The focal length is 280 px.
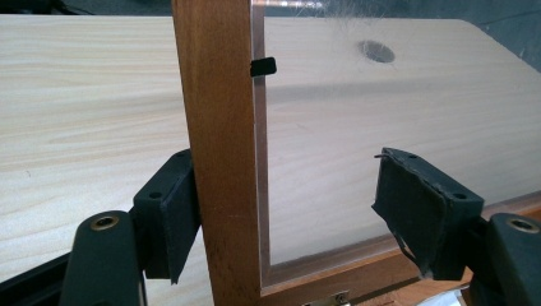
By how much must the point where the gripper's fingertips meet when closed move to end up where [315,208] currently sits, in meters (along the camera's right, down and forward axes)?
(0.023, 0.032, 0.087)

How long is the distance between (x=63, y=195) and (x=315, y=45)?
0.297 meters

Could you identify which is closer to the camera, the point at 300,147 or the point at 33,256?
the point at 33,256

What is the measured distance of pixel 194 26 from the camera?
6.5 cm

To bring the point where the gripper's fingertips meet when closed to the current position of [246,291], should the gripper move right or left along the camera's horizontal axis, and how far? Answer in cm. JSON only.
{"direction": "left", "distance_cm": 1.7}

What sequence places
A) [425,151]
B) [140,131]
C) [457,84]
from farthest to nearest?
[457,84] > [425,151] > [140,131]

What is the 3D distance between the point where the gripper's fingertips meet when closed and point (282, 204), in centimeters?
8.9

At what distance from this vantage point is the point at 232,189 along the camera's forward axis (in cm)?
7.9

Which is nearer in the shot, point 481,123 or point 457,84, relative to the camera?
point 481,123

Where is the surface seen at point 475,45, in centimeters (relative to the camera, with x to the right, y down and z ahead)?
(31.5, -16.6, 42.2)

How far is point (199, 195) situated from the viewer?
7.9cm

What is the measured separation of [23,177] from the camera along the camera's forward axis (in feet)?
0.581

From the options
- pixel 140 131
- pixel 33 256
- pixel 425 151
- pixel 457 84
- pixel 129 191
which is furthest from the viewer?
pixel 457 84

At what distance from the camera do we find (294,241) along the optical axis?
0.182m

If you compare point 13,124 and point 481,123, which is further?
point 481,123

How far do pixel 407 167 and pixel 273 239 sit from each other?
11.4 cm

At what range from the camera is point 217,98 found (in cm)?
7.0

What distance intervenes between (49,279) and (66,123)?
0.188 m

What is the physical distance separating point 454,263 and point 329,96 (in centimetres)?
22.8

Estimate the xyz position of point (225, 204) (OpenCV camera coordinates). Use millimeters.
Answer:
(-13, 15, 80)

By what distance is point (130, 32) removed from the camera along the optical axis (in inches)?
11.51

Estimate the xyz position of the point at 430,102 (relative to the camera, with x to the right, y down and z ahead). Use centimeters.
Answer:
(17.9, -5.7, 30.8)

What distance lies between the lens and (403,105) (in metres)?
0.295

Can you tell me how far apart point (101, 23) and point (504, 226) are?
0.363 meters

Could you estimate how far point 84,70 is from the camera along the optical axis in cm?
24.5

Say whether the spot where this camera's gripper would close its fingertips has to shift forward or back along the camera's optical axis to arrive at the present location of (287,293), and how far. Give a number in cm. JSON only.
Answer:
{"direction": "back", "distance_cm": 1.8}

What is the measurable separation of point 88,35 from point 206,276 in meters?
0.267
